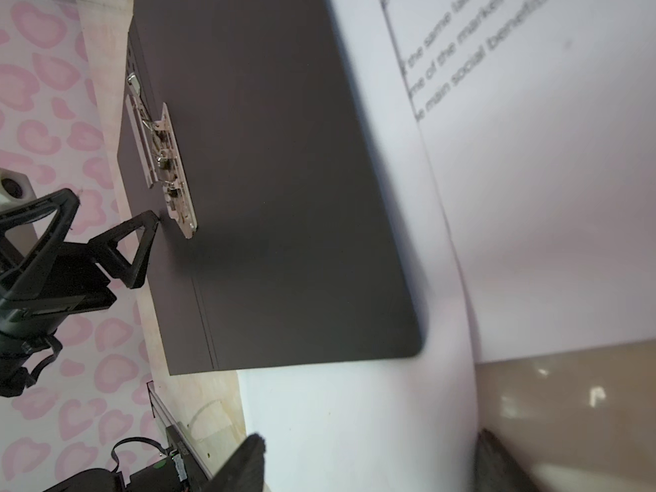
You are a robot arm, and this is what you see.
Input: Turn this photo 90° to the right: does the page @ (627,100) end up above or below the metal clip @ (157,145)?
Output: below
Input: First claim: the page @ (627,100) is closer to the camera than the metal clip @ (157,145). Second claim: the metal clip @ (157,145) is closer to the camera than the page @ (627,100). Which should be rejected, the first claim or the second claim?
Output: the second claim
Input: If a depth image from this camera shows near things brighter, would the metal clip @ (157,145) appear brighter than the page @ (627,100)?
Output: no
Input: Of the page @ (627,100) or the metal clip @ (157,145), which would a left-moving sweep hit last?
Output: the metal clip
